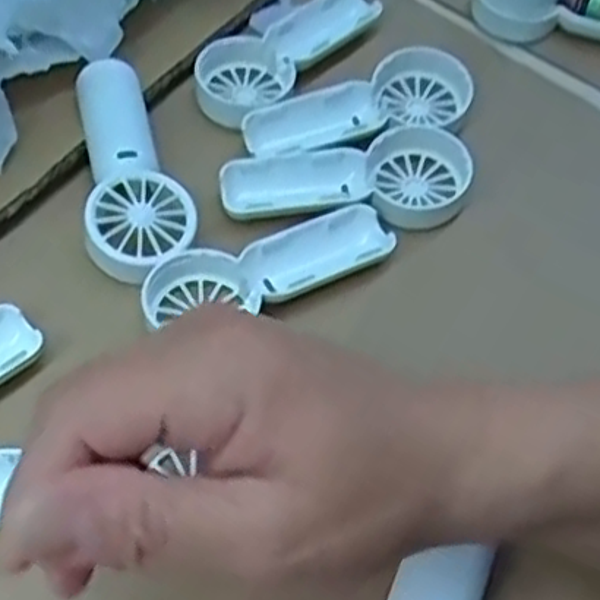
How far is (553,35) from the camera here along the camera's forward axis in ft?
1.59

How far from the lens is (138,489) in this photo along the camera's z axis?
0.686 feet

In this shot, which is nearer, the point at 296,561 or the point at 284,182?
the point at 296,561

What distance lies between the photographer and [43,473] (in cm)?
20.7

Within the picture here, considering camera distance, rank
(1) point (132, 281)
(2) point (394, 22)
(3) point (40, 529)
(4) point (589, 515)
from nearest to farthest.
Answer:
(3) point (40, 529) < (4) point (589, 515) < (1) point (132, 281) < (2) point (394, 22)

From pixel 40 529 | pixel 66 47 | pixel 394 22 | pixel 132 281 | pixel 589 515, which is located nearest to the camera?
pixel 40 529

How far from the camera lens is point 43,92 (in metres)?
0.42

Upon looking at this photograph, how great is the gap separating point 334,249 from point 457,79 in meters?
0.11

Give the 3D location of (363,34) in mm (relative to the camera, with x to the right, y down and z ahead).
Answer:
(33, -136, 481)

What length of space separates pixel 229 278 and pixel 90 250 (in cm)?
6.1

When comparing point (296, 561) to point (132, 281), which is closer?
point (296, 561)

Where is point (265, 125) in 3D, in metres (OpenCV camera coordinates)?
(-0.016, -0.082, 0.433)

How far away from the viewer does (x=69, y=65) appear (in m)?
0.43

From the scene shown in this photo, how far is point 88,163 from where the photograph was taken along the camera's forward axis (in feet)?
1.36

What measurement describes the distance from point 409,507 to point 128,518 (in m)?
0.07

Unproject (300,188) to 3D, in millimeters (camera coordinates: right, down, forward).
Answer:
(0, -50, 416)

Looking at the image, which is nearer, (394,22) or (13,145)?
(13,145)

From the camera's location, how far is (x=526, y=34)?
48.6 cm

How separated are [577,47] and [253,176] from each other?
193 mm

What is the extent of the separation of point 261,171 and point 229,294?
0.06 metres

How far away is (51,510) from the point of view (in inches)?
8.03

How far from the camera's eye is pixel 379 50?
492mm
